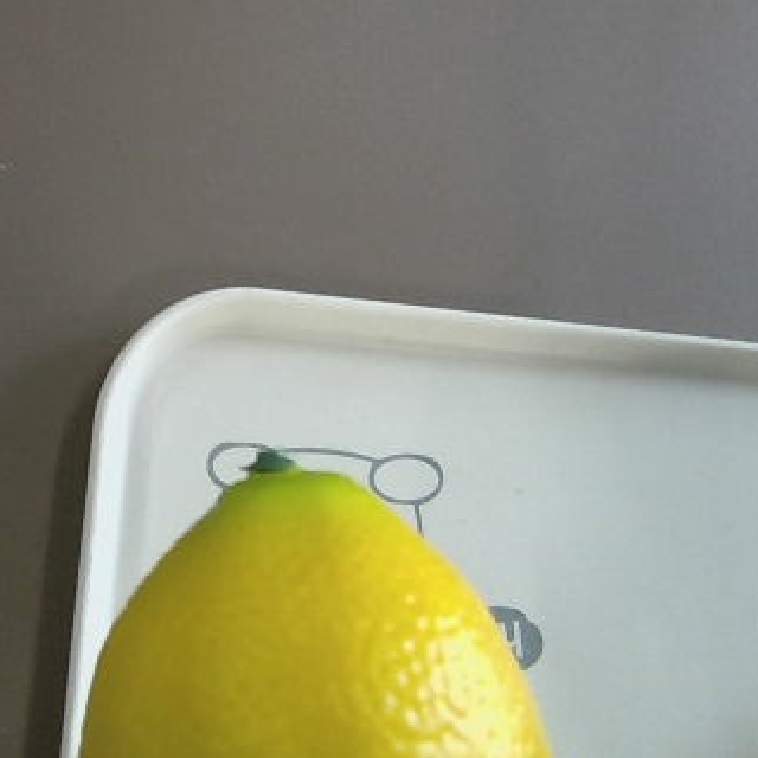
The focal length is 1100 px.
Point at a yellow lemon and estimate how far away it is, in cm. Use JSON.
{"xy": [304, 654], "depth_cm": 11.5}
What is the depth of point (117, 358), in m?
0.25
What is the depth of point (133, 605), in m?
0.13
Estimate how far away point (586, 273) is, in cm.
29.9
